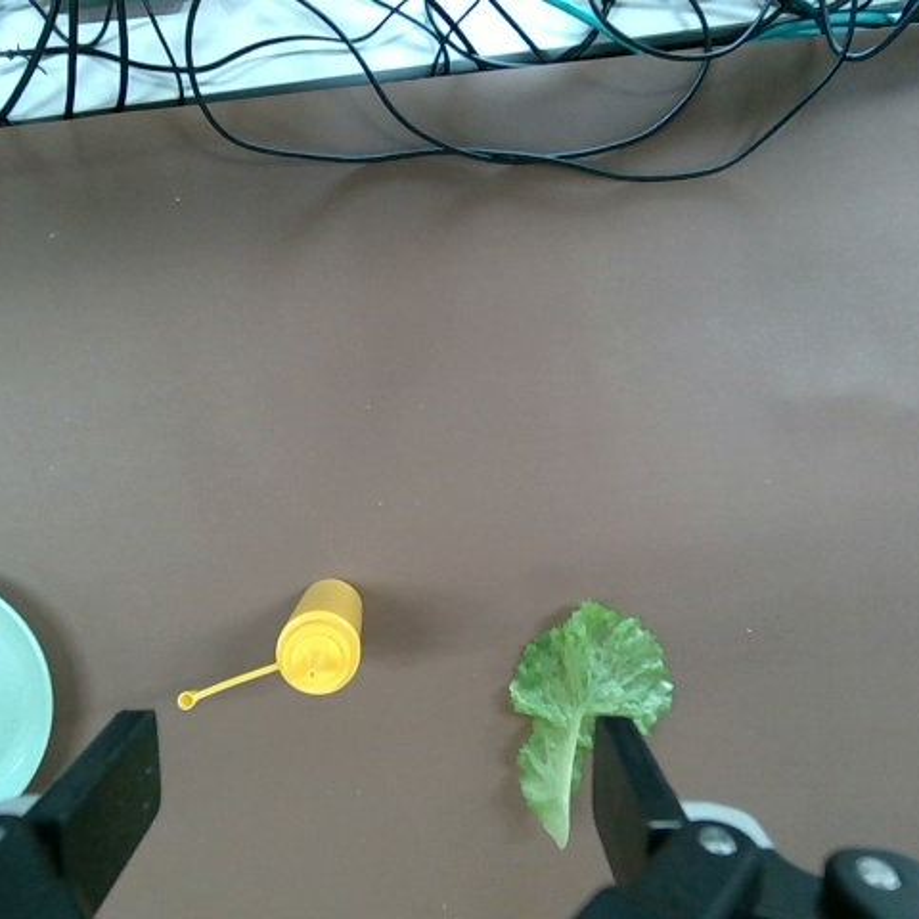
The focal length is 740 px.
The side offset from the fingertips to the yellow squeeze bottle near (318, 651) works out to 2.0 inches to the left.
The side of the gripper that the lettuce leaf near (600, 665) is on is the right.
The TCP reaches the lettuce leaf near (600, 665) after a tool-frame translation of 5.6 inches to the right, 5.4 inches down and 15.0 inches forward.
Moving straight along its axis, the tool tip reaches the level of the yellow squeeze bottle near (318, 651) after 9.4 inches.
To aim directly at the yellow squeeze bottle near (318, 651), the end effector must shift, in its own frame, down.
